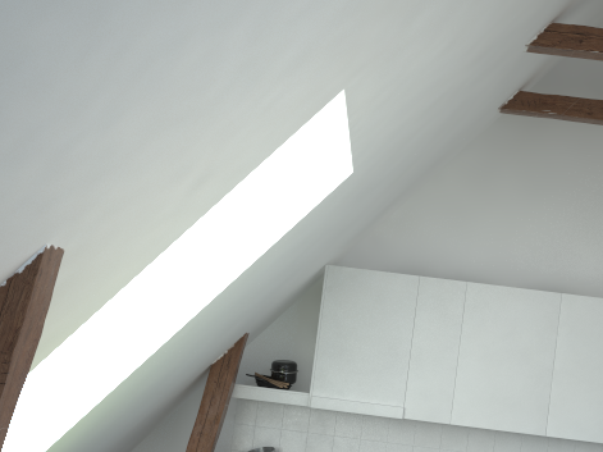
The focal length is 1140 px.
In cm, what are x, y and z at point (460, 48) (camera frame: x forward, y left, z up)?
(473, -65, 73)

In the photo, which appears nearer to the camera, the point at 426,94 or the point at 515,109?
the point at 426,94

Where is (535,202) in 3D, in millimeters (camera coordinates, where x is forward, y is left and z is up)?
(7626, -1578, 155)

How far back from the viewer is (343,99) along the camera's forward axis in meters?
3.94

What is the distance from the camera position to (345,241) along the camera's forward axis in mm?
6990

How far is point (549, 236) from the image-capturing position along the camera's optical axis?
7.58 metres

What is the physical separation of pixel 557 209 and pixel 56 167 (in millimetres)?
5612

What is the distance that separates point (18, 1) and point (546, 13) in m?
4.24

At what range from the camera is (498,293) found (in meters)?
7.09

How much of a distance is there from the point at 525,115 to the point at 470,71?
2.13m

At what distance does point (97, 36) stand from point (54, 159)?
0.40 meters

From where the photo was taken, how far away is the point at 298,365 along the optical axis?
7571 mm

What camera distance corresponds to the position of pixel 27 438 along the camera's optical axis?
16.9 feet

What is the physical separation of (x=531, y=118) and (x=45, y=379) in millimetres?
3981

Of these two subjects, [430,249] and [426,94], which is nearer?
[426,94]

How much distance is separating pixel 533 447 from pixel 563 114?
2181mm

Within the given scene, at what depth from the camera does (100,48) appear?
215cm

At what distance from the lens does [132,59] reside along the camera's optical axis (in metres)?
2.30

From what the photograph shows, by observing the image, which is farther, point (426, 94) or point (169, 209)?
point (426, 94)

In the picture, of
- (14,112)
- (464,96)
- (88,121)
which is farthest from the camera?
(464,96)

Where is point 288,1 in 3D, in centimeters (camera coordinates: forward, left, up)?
(271, 3, 52)

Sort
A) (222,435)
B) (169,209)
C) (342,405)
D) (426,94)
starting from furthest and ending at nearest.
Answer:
(222,435)
(342,405)
(426,94)
(169,209)

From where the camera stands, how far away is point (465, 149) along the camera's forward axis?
7.71 m
